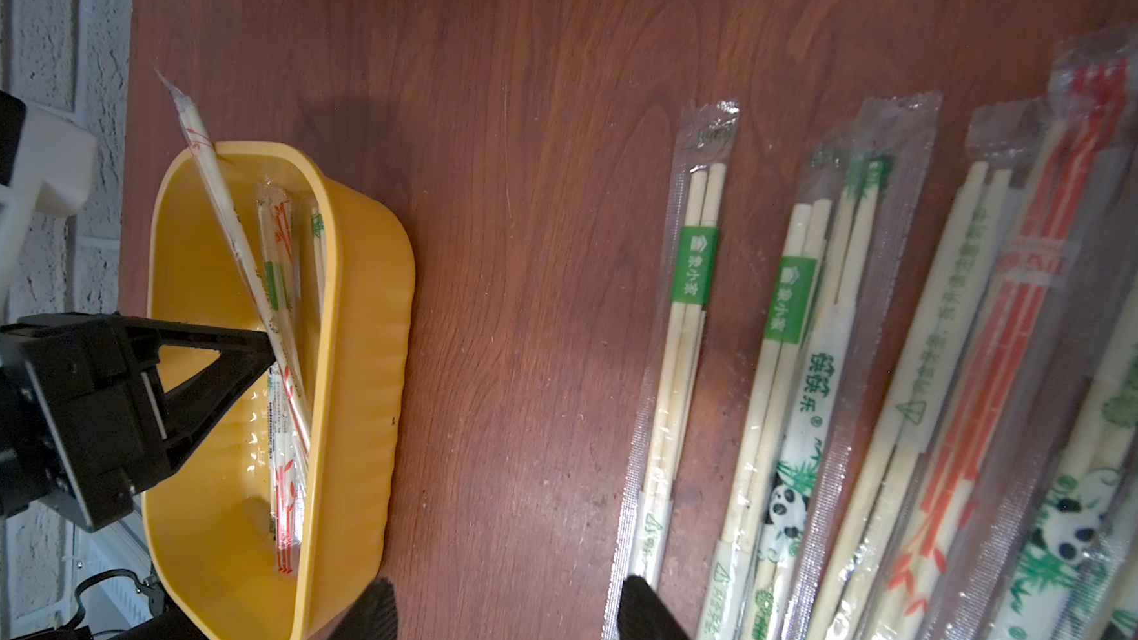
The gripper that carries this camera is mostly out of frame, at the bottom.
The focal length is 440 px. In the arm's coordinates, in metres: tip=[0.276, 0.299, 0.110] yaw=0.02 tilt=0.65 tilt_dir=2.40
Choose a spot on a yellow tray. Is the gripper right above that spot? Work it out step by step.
Yellow tray: at (257, 610)
Where the gripper would land: (629, 487)
Offset right in the image ~ -0.210 m
Offset up in the image ~ -0.095 m
Image right, in the arm's axes = (cos(yaw), sin(yaw)) = (cos(0.02), sin(0.02)) = (1.000, 0.020)
Image up, in the arm's axes = (-sin(yaw), cos(yaw)) = (-0.020, 1.000)
Move = offset right * image right + offset up * image up = -0.210 * (1.000, 0.020) + (-0.095) * (-0.020, 1.000) = (-0.208, -0.099) m
Goal = tip + move = (0.276, 0.299) + (-0.208, -0.099) = (0.068, 0.200) m
Length of the move = sqrt((-0.208)**2 + (-0.099)**2) = 0.230 m
Lined up (within 0.02 m)? 0.230 >= 0.02, so no
